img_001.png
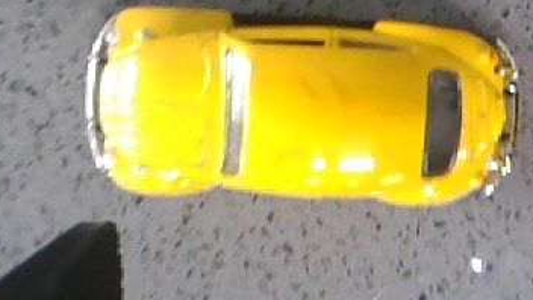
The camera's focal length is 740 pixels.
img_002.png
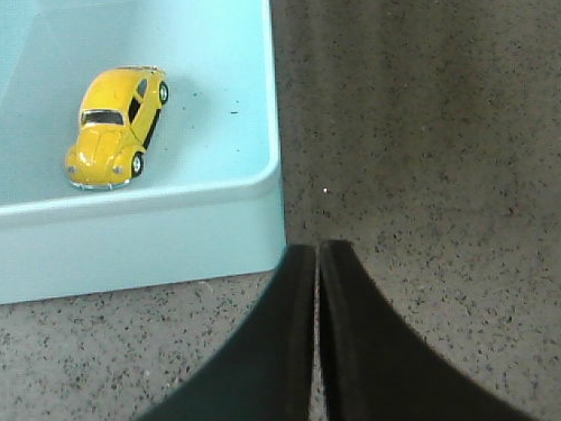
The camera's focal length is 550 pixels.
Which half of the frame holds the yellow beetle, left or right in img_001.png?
right
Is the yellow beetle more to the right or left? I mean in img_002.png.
left
